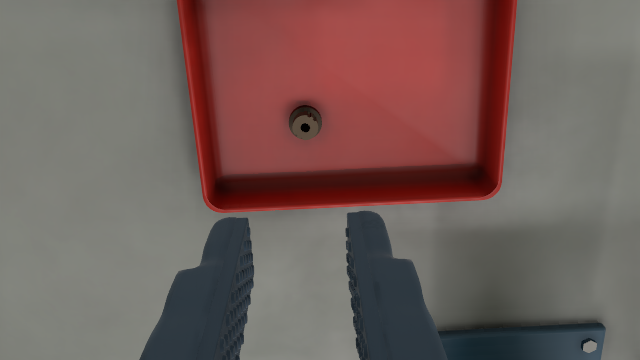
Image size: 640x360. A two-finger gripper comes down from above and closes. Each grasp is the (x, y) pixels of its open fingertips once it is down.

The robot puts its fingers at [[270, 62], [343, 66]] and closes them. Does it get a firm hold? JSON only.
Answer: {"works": false, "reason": "misses"}

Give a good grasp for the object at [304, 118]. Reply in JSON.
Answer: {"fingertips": [[269, 118], [340, 121]]}

